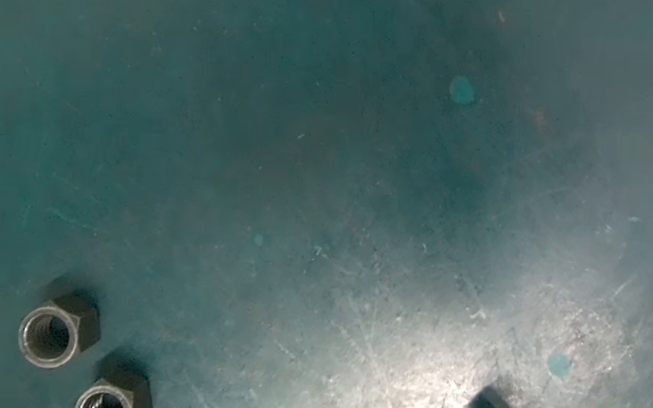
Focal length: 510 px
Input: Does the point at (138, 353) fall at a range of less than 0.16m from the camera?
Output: no
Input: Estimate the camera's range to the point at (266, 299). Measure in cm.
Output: approximately 20.4cm
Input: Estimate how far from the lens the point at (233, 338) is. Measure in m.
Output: approximately 0.207m
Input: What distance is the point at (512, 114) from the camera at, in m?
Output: approximately 0.180m
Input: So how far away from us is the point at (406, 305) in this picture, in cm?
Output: approximately 19.4cm
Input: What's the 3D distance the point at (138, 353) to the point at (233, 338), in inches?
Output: approximately 1.4in
